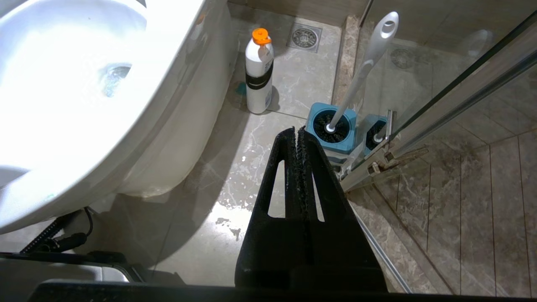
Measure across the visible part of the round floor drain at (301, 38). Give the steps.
Real size ≈ 7.7 cm
Edges: (292, 38), (316, 38)
Size in the image = 316 - 292 = 24 px
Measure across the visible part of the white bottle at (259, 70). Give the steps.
Real size ≈ 5.5 cm
Edges: (246, 71), (272, 70)
Size in the image = √((272 - 246)² + (71 - 70)²) = 26 px
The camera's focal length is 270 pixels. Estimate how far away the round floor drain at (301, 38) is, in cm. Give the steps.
Depth = focal length × real size / size in the image = 270 × 7.7 / 24 = 86.6 cm
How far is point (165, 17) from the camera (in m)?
0.35
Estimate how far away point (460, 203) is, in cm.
64.8
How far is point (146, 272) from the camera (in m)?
0.59
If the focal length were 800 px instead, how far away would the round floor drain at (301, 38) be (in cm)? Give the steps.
Depth = focal length × real size / size in the image = 800 × 7.7 / 24 = 256.7 cm
